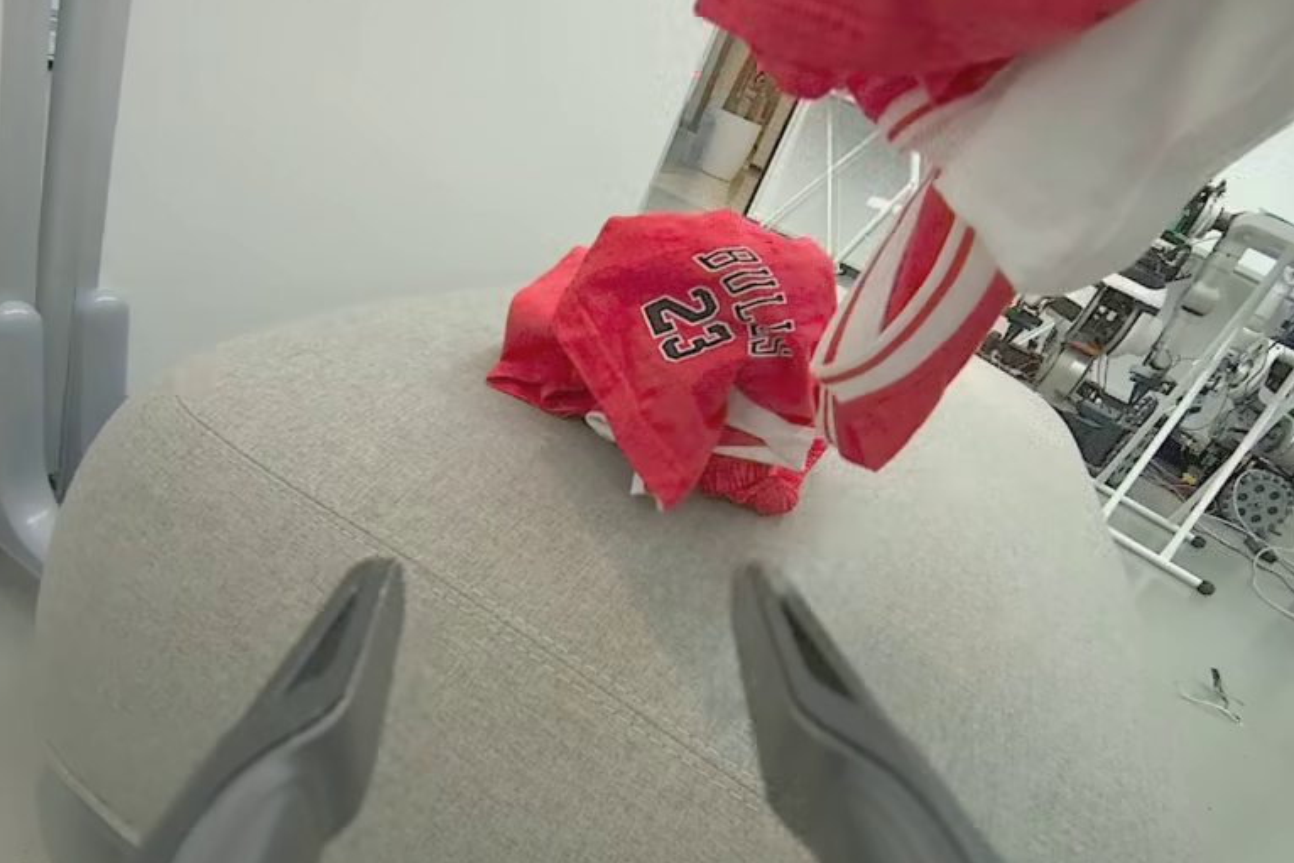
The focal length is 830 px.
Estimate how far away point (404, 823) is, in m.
0.313
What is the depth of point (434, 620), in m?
0.312
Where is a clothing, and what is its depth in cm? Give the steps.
Location: (664, 328)
Edges: (648, 492), (673, 213)
Size in the image = √((673 - 648)² + (492 - 213)²) = 280 px
Physical size ≈ 11.9 cm
Distance = focal length · physical size / size in the image = 830 · 11.9 / 280 = 35.3 cm
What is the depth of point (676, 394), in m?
0.337
